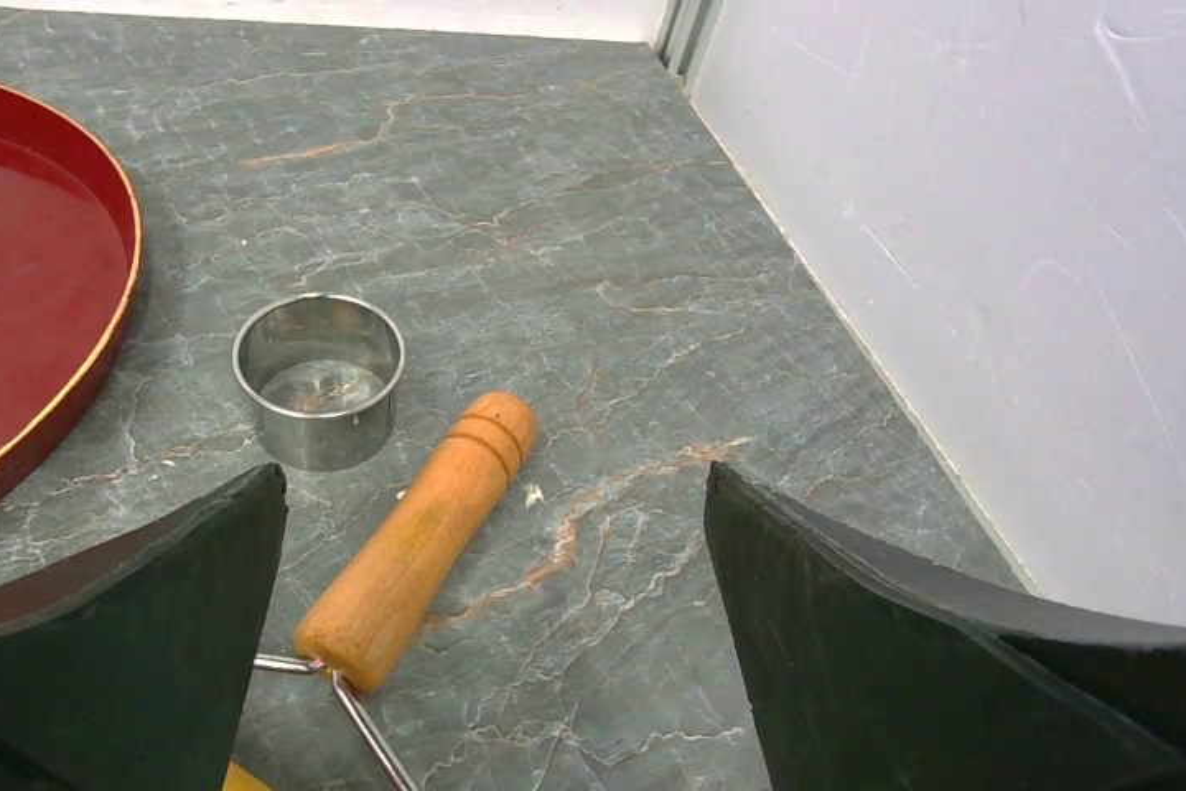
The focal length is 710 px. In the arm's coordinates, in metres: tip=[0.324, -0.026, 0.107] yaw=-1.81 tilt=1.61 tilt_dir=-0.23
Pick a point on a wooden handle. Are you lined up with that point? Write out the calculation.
Wooden handle: at (366, 617)
Going straight down, the gripper lands at: (449, 662)
Offset right in the image: about -0.026 m
Offset up in the image: about -0.002 m
Image right, in the arm's axes = (cos(yaw), sin(yaw)) = (cos(-1.81), sin(-1.81)) = (-0.237, -0.972)
Image up, in the arm's axes = (-sin(yaw), cos(yaw)) = (0.972, -0.237)
Move = offset right * image right + offset up * image up = -0.026 * (-0.237, -0.972) + (-0.002) * (0.972, -0.237) = (0.004, 0.026) m
Goal = tip + move = (0.324, -0.026) + (0.004, 0.026) = (0.328, 0.000) m
Distance to move = sqrt(0.004^2 + 0.026^2) = 0.026 m
Lined up (within 0.02 m)? 0.026 >= 0.02, so no
